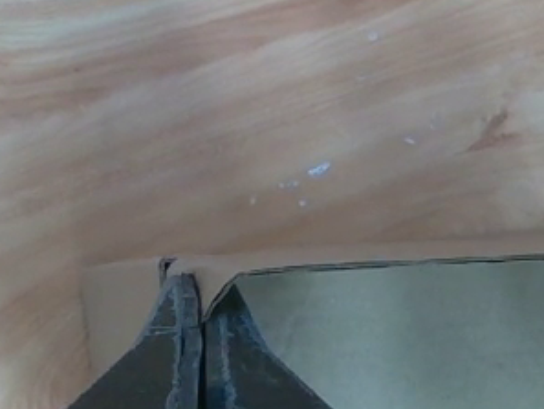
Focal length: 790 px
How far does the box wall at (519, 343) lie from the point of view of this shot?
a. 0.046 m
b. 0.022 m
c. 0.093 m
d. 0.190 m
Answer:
d
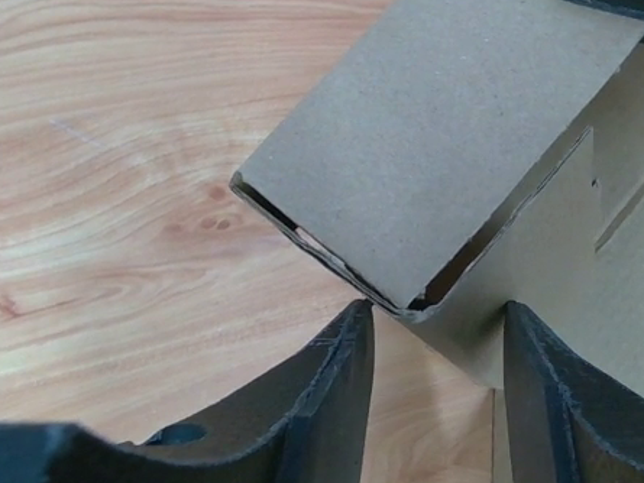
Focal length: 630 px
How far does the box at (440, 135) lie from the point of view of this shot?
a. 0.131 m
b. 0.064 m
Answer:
a
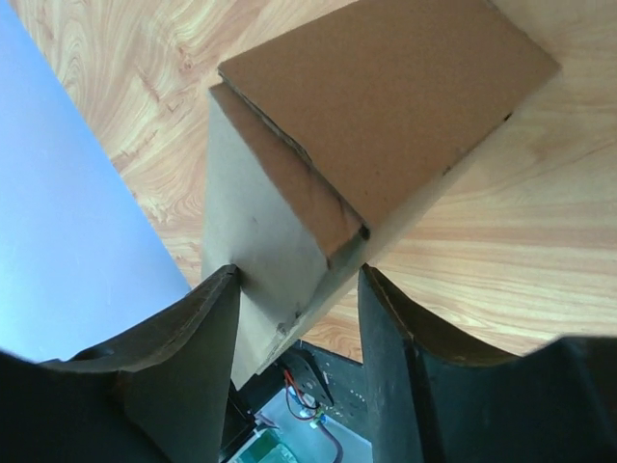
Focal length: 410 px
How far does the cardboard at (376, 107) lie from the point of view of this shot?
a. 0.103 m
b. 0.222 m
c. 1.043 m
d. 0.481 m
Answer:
a
